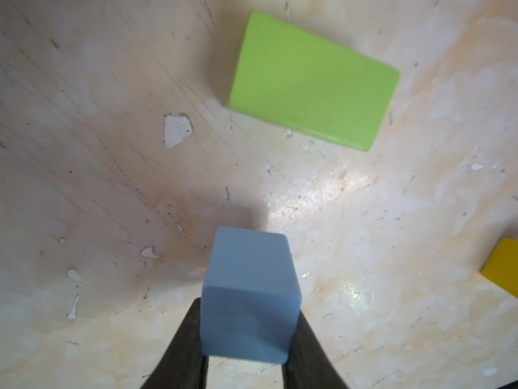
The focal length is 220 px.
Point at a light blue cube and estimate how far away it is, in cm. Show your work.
Location: (252, 299)
Edges: (202, 289), (301, 302)
Size in the image = sqrt((301 - 202)**2 + (302 - 289)**2) = 100 px
Actual size ~ 3.1 cm
Depth = focal length * actual size / size in the image = 220 * 3.1 / 100 = 6.8 cm
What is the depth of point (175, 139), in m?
0.087
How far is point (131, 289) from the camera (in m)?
0.106
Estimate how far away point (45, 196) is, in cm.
8.8
